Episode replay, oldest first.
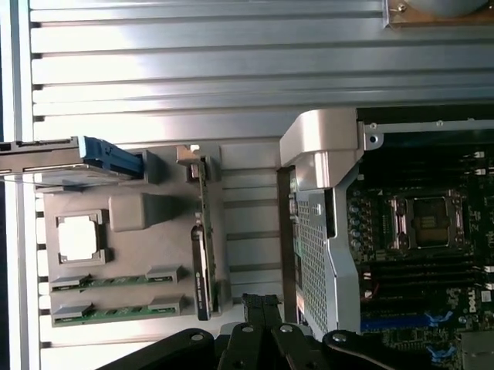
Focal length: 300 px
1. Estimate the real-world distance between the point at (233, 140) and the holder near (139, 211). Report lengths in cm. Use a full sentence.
Taking depth into account, the point at (233, 140) and the holder near (139, 211) are 18 cm apart.
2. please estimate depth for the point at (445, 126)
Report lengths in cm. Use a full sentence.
As far as I can tell, the point at (445, 126) is 22 cm from the camera.
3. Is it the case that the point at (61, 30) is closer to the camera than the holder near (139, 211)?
No
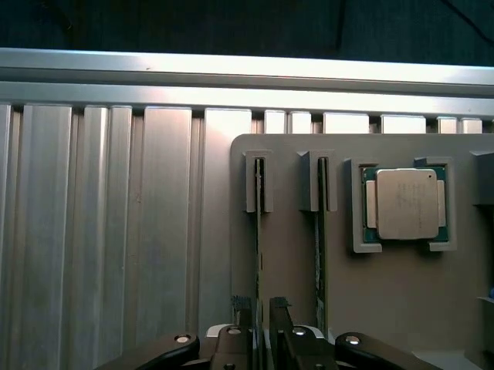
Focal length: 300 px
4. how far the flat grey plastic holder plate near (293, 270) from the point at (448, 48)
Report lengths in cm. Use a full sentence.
The segment joining the flat grey plastic holder plate near (293, 270) and the point at (448, 48) has a length of 130 cm.
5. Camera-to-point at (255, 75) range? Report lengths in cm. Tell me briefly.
The camera depth at the point at (255, 75) is 20 cm.
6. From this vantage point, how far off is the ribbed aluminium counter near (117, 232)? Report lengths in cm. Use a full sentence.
The ribbed aluminium counter near (117, 232) lies at roughly 20 cm from the camera.
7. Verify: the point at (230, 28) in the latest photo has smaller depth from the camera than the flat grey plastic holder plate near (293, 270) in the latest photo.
No
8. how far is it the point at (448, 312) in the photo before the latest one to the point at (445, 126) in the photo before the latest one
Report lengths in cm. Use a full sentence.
Measured in 3D, the distance from the point at (448, 312) in the photo before the latest one to the point at (445, 126) in the photo before the latest one is 25 cm.
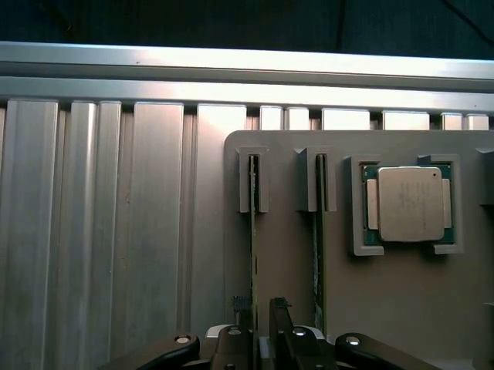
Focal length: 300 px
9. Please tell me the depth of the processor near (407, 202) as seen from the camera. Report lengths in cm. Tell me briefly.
The depth of the processor near (407, 202) is 17 cm.
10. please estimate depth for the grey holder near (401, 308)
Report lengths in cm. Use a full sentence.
Seen from the camera, the grey holder near (401, 308) lies at a depth of 18 cm.
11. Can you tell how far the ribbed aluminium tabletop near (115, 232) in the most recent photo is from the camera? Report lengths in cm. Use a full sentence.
The ribbed aluminium tabletop near (115, 232) in the most recent photo sits 19 cm from the camera.
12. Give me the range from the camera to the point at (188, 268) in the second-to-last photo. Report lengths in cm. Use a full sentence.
In camera coordinates, the point at (188, 268) in the second-to-last photo has a depth of 20 cm.
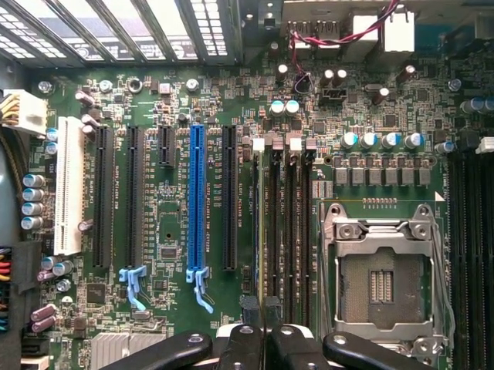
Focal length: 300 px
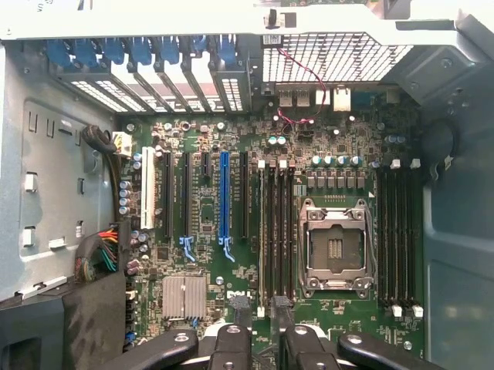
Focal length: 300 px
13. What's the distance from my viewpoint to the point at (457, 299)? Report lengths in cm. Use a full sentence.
The estimated depth of the point at (457, 299) from the camera is 26 cm.
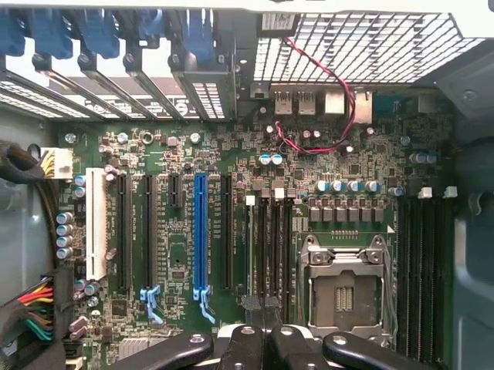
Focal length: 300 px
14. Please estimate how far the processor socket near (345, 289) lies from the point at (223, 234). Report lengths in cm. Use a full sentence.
The vector from the processor socket near (345, 289) to the point at (223, 234) has a length of 11 cm.
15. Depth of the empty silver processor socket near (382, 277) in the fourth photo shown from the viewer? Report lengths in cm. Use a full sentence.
As far as I can tell, the empty silver processor socket near (382, 277) in the fourth photo shown is 19 cm from the camera.
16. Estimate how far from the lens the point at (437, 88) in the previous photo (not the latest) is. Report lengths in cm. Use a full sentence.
The picture puts the point at (437, 88) in the previous photo (not the latest) at a depth of 24 cm.
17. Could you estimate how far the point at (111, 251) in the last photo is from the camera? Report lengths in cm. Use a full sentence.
Relative to the camera, the point at (111, 251) in the last photo sits at a depth of 24 cm.
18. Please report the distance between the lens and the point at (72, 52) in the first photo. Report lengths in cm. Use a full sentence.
The z-distance from the camera to the point at (72, 52) in the first photo is 38 cm.
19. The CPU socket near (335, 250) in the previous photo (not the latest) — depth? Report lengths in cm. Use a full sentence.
The CPU socket near (335, 250) in the previous photo (not the latest) appears at a camera distance of 32 cm.
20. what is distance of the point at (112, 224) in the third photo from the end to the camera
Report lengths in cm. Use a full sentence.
In camera coordinates, the point at (112, 224) in the third photo from the end has a depth of 20 cm.
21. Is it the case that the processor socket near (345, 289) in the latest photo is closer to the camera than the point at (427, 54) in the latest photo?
No
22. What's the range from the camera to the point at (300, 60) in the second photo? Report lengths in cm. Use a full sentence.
The distance from the camera to the point at (300, 60) in the second photo is 21 cm.
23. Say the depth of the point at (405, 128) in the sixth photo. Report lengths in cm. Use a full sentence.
The picture puts the point at (405, 128) in the sixth photo at a depth of 25 cm.
